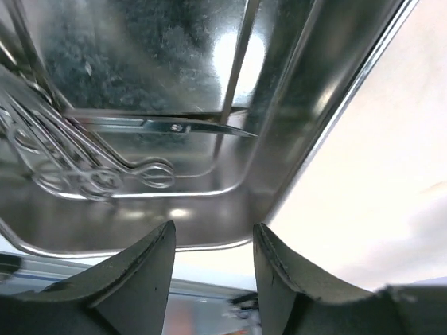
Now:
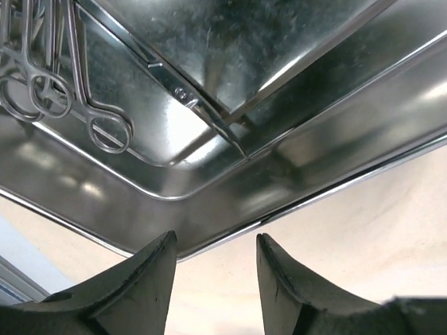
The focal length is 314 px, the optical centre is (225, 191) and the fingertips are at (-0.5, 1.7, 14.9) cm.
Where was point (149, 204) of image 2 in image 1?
[219, 200]
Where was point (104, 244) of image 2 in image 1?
[203, 248]
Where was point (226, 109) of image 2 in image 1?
[215, 114]
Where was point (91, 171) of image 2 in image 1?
[166, 203]
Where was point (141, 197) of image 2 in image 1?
[210, 199]
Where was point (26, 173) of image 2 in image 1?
[130, 229]
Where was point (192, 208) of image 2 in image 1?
[250, 185]
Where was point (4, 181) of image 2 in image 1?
[118, 244]
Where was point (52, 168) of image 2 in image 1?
[144, 214]
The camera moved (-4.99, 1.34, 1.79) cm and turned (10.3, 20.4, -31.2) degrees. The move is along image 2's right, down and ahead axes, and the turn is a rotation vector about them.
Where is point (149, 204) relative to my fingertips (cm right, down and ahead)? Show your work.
In image 1: (219, 200)
Lens distortion: small
Corrected for the turn = (219, 200) rotated by (-10.3, -20.4, 31.2) degrees = (85, 221)
Disparity in x = 85 − 149 = -64 px
Pixels from centre = 85 − 225 = -140 px
Depth = (focal length × move right − pixels from centre × move ahead) / disparity = (314 × (-4.99) − (-140) × 1.79) / (-64) = (-1566.86 − (-250.6)) / (-64) = -1316.26 / (-64) = 20.6 cm
Right of the camera = (x − centre x) × depth / focal length = (149 − 225) × 20.6 / 314 = -5.0 cm
Down from the camera = (y − centre y) × depth / focal length = (204 − 191) × 20.6 / 314 = 0.9 cm
From the fingertips = (right, down, depth) − fingertips = (-5.0, 0.9, 20.6) − (-0.5, 1.7, 14.9) = (-4.5, -0.8, 5.7) cm
Is that point where the fingertips would close? no
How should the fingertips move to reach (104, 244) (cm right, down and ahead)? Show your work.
In image 1: (203, 248)
Lens distortion: small
Corrected for the turn = (203, 248) rotated by (-10.3, -20.4, 31.2) degrees = (35, 260)
Disparity in x = 35 − 104 = -69 px
Pixels from centre = 35 − 225 = -190 px
Depth = (focal length × move right − pixels from centre × move ahead) / disparity = (314 × (-4.99) − (-190) × 1.79) / (-69) = (-1566.86 − (-340.1)) / (-69) = -1226.76 / (-69) = 17.8 cm
Right of the camera = (x − centre x) × depth / focal length = (104 − 225) × 17.8 / 314 = -6.9 cm
Down from the camera = (y − centre y) × depth / focal length = (244 − 191) × 17.8 / 314 = 3.0 cm
From the fingertips = (right, down, depth) − fingertips = (-6.9, 3.0, 17.8) − (-0.5, 1.7, 14.9) = (-6.4, 1.3, 2.9) cm
Is that point where the fingertips would close? no
